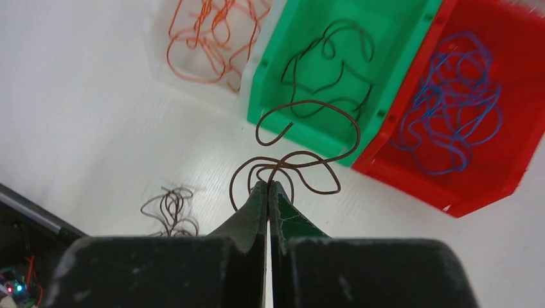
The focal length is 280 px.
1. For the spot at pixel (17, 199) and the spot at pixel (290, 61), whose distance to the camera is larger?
The spot at pixel (17, 199)
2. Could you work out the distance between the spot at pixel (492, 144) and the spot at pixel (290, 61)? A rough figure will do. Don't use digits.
Twenty-two centimetres
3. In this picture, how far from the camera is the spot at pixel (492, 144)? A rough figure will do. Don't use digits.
Twenty-six centimetres
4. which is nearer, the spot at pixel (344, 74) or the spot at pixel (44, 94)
The spot at pixel (344, 74)
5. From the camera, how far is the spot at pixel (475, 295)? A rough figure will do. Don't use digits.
Thirty-one centimetres
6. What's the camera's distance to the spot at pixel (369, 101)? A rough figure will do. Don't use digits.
Twenty-nine centimetres
